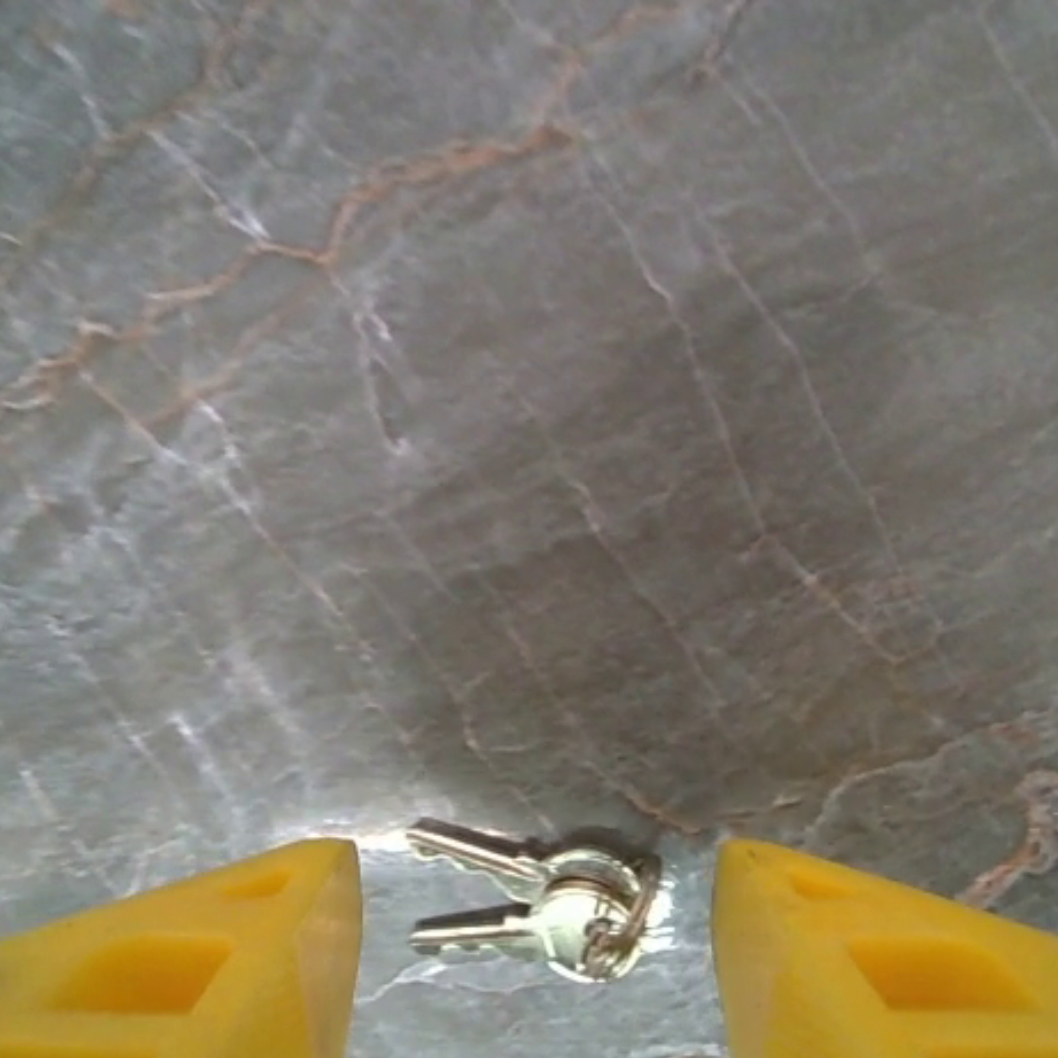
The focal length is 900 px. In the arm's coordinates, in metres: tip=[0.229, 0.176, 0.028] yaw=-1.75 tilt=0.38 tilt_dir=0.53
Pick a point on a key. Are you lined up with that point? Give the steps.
Key: at (476, 850)
Going straight down, the gripper lands at: (569, 816)
Error right in the picture ~ -0.012 m
Error up in the picture ~ -0.006 m
Picture right, in the arm's axes = (cos(yaw), sin(yaw)) = (cos(-1.75), sin(-1.75)) = (-0.178, -0.984)
Picture up, in the arm's axes = (-sin(yaw), cos(yaw)) = (0.984, -0.178)
Move = error right * picture right + error up * picture up = -0.012 * (-0.178, -0.984) + (-0.006) * (0.984, -0.178) = (-0.004, 0.013) m
Target = tip + move = (0.229, 0.176) + (-0.004, 0.013) = (0.225, 0.189) m
Length of the move = sqrt((-0.004)**2 + 0.013**2) = 0.014 m
Lined up (within 0.02 m)? 0.014 < 0.02, so yes
